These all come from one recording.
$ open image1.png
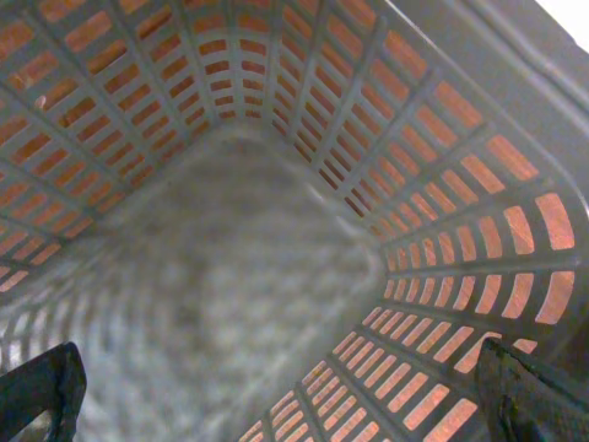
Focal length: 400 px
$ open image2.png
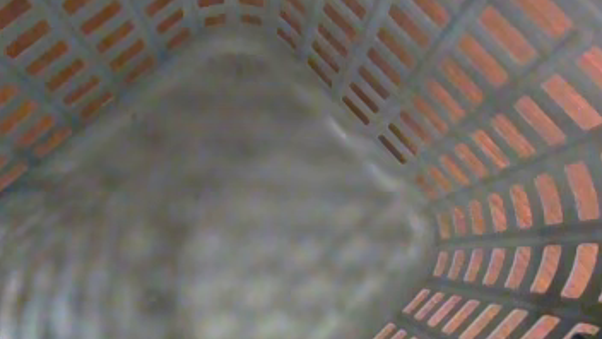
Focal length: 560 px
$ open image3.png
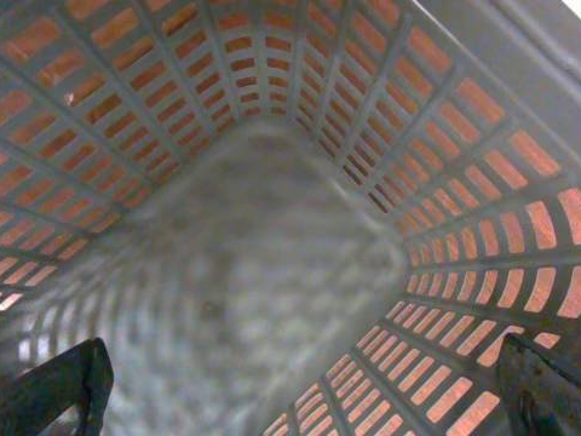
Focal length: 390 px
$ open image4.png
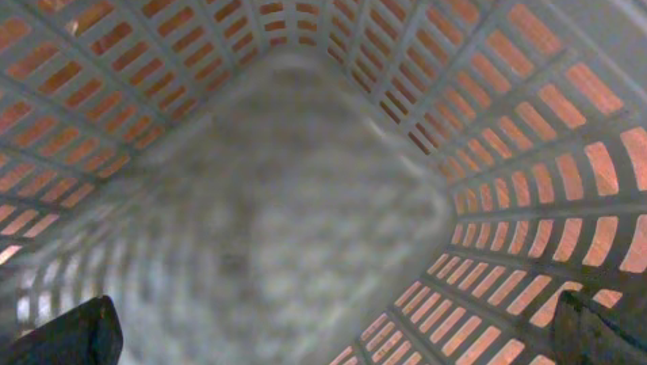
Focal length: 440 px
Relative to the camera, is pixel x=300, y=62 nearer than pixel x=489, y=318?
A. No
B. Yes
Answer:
A.
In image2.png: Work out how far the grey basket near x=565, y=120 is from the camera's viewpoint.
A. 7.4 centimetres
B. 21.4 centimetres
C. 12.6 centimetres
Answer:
B.
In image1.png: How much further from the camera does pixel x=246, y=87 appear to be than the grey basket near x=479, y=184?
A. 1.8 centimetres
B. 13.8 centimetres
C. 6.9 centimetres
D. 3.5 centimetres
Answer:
B.
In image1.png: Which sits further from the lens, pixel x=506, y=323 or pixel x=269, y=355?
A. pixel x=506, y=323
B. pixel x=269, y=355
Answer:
B.
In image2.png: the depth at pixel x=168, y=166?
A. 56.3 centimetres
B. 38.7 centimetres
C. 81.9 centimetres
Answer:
B.
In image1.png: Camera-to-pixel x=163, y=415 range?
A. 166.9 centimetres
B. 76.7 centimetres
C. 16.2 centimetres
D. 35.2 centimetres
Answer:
D.
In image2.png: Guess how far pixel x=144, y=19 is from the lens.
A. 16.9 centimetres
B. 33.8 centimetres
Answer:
B.
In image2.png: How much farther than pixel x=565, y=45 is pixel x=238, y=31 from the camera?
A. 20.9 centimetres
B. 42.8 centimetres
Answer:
A.
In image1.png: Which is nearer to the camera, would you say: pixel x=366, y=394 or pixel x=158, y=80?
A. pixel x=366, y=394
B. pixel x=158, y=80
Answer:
A.
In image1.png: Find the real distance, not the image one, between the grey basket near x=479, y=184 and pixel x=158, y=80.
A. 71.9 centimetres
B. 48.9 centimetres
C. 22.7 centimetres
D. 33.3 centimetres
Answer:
C.
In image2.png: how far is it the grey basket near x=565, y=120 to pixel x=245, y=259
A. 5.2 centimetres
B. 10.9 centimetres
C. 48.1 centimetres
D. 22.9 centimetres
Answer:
D.
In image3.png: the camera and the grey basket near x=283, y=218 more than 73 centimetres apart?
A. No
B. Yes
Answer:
A.
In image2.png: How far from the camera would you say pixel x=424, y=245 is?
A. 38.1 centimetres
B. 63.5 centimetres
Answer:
A.
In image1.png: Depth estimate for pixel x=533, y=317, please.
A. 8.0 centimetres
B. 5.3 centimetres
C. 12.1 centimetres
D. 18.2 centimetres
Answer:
D.
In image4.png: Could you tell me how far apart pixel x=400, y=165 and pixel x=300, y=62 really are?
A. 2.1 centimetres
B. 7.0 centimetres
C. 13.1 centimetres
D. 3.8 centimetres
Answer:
C.
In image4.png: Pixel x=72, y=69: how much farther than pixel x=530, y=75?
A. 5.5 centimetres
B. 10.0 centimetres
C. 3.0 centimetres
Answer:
A.
